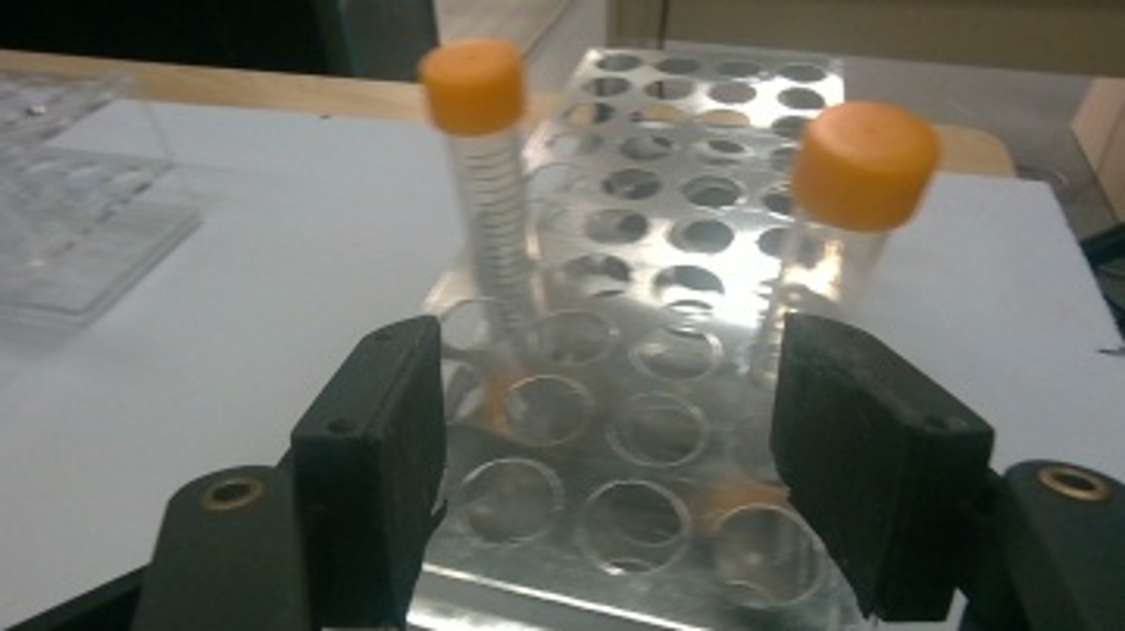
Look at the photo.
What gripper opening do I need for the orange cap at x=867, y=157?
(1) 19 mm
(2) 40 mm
(1)
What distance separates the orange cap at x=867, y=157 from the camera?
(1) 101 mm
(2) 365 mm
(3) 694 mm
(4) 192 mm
(1)
